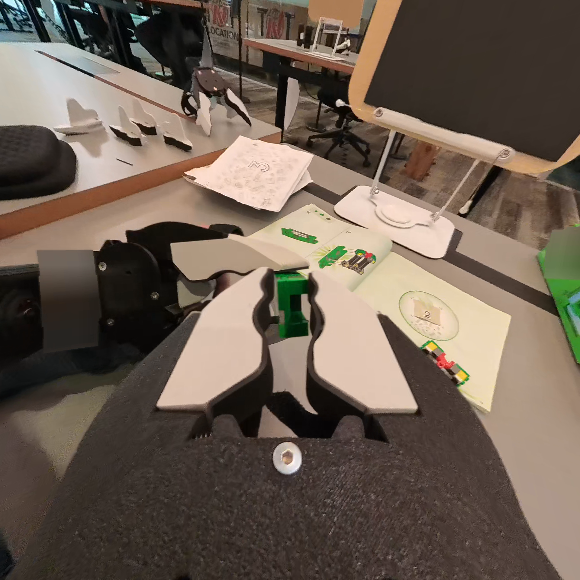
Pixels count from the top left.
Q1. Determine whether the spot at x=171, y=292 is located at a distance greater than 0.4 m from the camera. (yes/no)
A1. no

